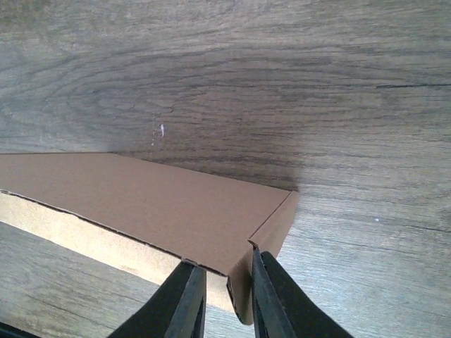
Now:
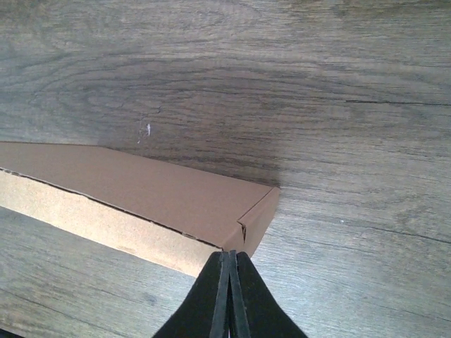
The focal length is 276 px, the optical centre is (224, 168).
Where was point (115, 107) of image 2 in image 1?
[127, 108]
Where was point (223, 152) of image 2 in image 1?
[242, 150]
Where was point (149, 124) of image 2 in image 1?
[162, 125]
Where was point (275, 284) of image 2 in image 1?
[305, 288]
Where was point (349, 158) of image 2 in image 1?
[383, 150]
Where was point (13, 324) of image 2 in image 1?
[43, 329]
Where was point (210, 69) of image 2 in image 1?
[223, 61]
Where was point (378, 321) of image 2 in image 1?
[423, 328]
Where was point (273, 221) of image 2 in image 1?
[300, 223]
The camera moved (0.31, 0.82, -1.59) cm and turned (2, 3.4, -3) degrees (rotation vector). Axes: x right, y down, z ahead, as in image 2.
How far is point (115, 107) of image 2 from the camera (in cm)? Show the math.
Match in image 1: (127, 108)
Lens distortion: small
Corrected for the turn = (127, 108) rotated by (-2, -3.4, 3) degrees = (112, 111)
Disparity in y = 111 - 107 = 4 px, too small to triangulate
Depth ≈ 29.5 cm
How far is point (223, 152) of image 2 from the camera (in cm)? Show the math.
Match in image 1: (242, 150)
Lens distortion: small
Corrected for the turn = (242, 150) rotated by (-2, -3.4, 3) degrees = (226, 160)
Disparity in y = 160 - 152 = 8 px, too small to triangulate
Depth ≈ 26.1 cm
